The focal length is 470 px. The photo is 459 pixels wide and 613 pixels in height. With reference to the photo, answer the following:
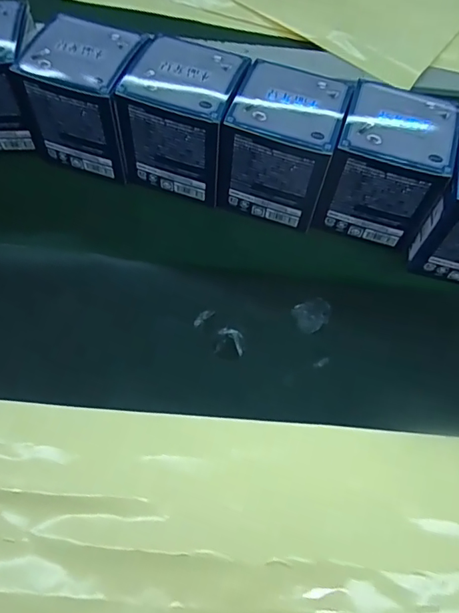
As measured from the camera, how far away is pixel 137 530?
0.285 m

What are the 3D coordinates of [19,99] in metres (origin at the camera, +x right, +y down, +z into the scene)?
(-0.167, -0.165, 0.377)

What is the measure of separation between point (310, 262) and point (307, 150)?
0.115 meters

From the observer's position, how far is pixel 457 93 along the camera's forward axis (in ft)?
1.675

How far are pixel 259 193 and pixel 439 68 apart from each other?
0.293 m

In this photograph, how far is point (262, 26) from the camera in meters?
0.528

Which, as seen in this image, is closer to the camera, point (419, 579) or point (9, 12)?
point (419, 579)

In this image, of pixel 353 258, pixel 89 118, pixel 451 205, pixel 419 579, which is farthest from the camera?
pixel 353 258

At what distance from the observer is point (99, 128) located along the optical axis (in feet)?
1.223

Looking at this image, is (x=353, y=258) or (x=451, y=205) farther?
(x=353, y=258)

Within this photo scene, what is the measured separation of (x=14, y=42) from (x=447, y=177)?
33.9cm

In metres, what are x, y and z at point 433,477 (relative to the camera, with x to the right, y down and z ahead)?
(0.137, 0.114, 0.317)

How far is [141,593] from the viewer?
0.900ft

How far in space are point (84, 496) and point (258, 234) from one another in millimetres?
249

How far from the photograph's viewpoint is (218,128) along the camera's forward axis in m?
0.344

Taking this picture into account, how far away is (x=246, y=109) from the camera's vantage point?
34.3 centimetres

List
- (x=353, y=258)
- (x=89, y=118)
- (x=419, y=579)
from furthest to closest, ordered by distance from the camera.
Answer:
(x=353, y=258) > (x=89, y=118) > (x=419, y=579)

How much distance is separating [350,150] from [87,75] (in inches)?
7.85

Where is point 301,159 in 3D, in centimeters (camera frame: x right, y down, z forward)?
(5.2, -10.6, 34.2)

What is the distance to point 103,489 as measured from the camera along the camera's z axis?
300 millimetres

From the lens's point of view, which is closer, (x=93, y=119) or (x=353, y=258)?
(x=93, y=119)

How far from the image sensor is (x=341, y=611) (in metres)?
0.266

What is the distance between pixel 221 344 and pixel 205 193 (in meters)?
0.136
